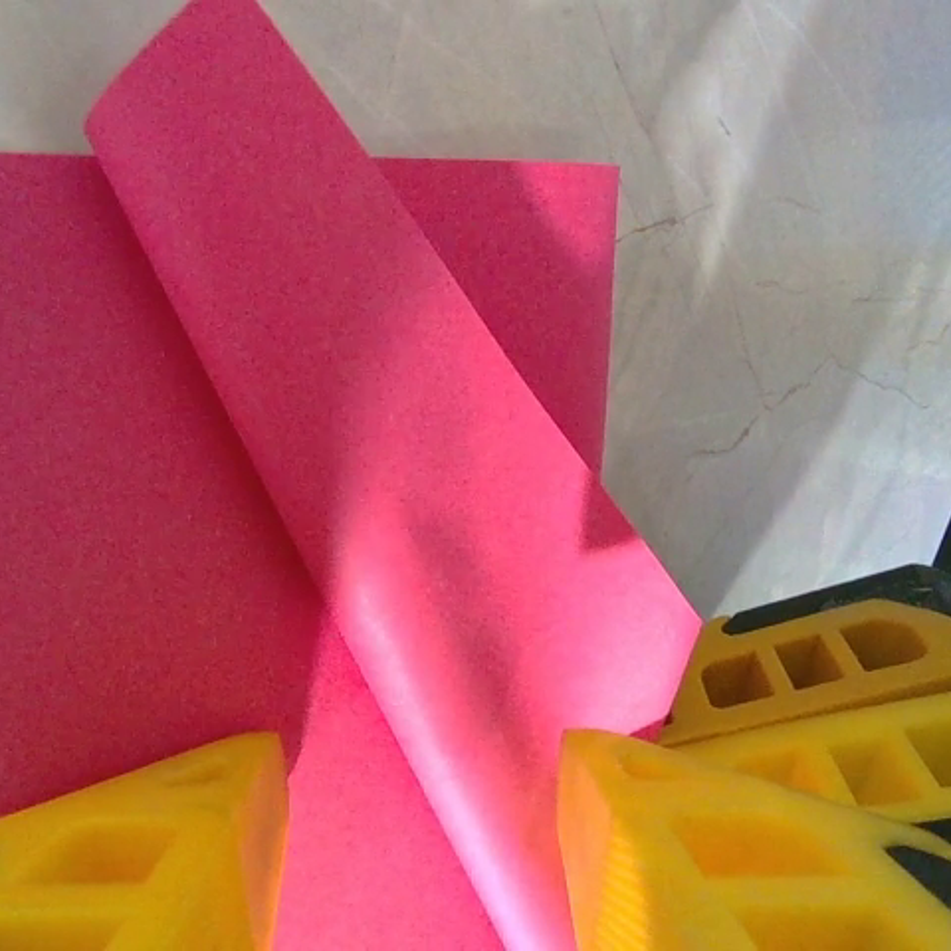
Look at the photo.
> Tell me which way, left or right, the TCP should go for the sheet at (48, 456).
left
